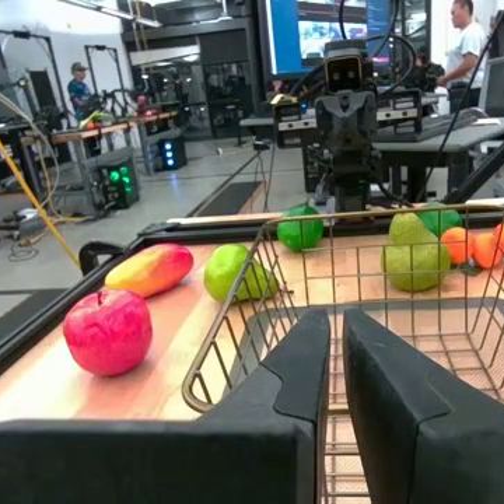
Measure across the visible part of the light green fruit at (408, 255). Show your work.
Physical size ≈ 8.0 cm
Endpoints: (389, 234), (436, 285)
Size in the image = sqrt((436 - 389)^2 + (285 - 234)^2) = 69 px
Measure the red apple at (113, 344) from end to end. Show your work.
Physical size ≈ 7.7 cm
Endpoints: (96, 293), (123, 373)
Size in the image = sqrt((123 - 96)^2 + (373 - 293)^2) = 84 px
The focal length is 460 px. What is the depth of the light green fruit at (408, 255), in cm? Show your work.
Distance = focal length * physical size / size in the image = 460 * 8.0 / 69 = 53.3 cm
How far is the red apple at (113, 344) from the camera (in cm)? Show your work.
Distance = focal length * physical size / size in the image = 460 * 7.7 / 84 = 42.2 cm
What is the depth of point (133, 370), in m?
0.433
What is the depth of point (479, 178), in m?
0.703
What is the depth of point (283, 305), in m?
0.528
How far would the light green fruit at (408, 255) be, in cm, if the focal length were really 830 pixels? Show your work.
Distance = focal length * physical size / size in the image = 830 * 8.0 / 69 = 96.2 cm
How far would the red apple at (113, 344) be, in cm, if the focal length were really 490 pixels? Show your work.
Distance = focal length * physical size / size in the image = 490 * 7.7 / 84 = 44.9 cm
